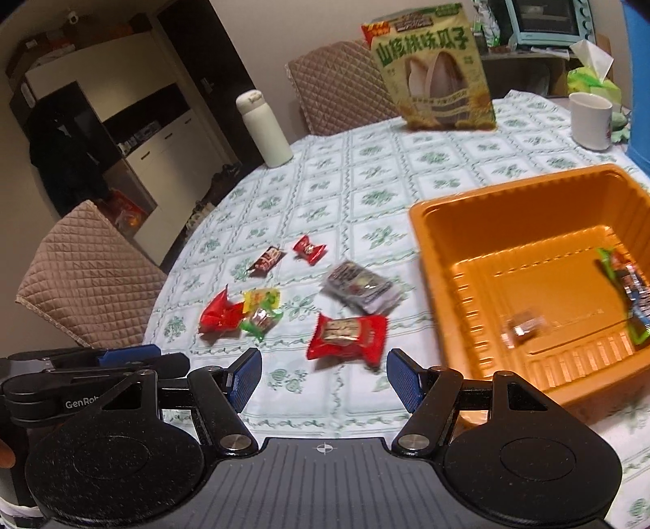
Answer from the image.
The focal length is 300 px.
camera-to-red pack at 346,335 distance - 252 mm
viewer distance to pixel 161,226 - 2081 mm
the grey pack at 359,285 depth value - 294 mm
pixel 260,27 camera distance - 988 mm
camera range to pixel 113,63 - 1545 mm
